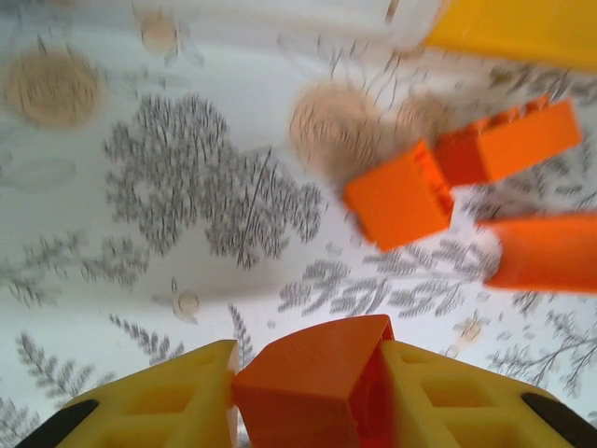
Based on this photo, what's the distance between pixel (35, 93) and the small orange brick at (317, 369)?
13.2 cm

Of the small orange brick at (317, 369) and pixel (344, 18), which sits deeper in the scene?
pixel (344, 18)

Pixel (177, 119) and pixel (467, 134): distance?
11.2 cm

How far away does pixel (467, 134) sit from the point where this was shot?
14.1 cm

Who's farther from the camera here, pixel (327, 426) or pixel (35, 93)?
pixel (35, 93)

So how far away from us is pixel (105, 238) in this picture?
13.2 cm

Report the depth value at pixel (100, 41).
13.1 cm

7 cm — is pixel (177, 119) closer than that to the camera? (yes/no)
no

